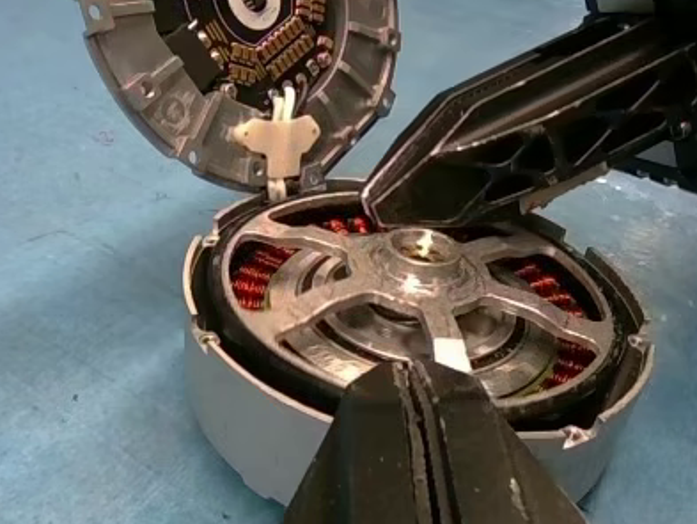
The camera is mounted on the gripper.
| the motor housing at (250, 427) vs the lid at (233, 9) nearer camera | motor housing |
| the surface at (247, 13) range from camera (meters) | 0.166 |
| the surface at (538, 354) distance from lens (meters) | 0.128 |
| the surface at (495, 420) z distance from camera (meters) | 0.079 |
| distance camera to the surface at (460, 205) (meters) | 0.153 |
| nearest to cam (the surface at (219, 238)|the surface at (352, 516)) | surface at (352, 516) |
